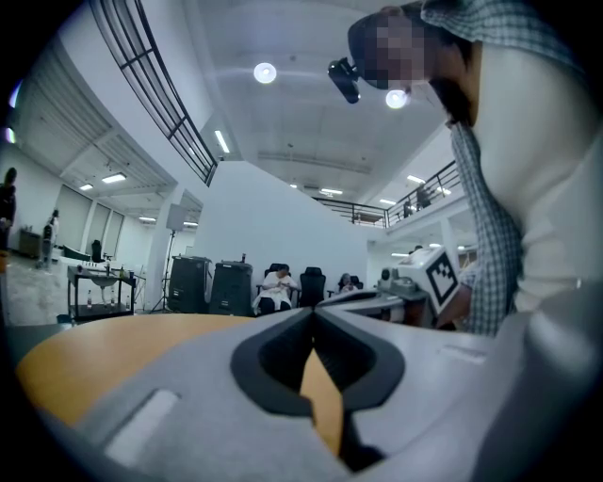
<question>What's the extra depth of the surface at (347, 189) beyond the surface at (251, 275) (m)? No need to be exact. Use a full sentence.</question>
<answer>The surface at (347, 189) is farther from the camera than the surface at (251, 275) by 4.5 m.</answer>
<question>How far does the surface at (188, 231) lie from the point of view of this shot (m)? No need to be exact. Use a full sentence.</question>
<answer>The z-distance from the camera to the surface at (188, 231) is 4.2 m.</answer>
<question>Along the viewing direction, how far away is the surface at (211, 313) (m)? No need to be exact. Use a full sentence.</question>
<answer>The surface at (211, 313) lies at roughly 1.6 m from the camera.</answer>
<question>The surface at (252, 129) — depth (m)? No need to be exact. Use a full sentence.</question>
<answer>Seen from the camera, the surface at (252, 129) lies at a depth of 3.6 m.</answer>
